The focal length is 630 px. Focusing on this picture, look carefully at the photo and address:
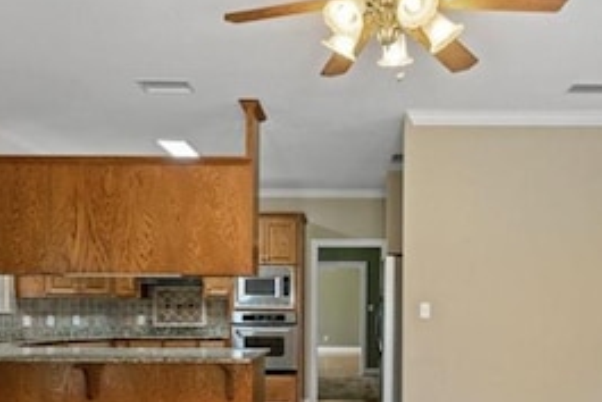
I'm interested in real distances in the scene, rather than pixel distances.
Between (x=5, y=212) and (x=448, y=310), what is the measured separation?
3.23 m

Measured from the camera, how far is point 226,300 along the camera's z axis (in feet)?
22.6

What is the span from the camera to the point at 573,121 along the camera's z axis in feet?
14.8

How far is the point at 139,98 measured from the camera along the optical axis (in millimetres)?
4527

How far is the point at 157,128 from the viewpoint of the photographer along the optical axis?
527 cm

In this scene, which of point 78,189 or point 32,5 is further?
point 78,189

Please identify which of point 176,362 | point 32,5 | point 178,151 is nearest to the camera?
point 32,5

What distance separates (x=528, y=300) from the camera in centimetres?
435

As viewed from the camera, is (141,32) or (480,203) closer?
(141,32)

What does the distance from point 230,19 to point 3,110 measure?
3.01m

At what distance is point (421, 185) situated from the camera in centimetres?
453

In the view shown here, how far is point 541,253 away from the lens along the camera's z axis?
4410 millimetres

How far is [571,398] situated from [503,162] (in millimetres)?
1773

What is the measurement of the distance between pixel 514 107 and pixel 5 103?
11.6 feet

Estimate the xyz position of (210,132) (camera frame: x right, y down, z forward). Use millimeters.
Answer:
(-725, -513, 5373)

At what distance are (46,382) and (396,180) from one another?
3.42 meters

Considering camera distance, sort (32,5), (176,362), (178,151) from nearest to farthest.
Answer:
(32,5) < (176,362) < (178,151)

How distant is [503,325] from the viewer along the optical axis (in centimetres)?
434

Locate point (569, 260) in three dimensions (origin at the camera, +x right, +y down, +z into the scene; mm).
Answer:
(1940, 437, 4388)

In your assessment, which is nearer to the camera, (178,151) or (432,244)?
(432,244)

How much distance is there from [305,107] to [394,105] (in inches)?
24.3

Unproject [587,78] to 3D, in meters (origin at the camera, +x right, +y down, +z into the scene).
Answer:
(1.72, -0.71, 3.82)

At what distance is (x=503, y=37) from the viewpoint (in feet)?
10.8
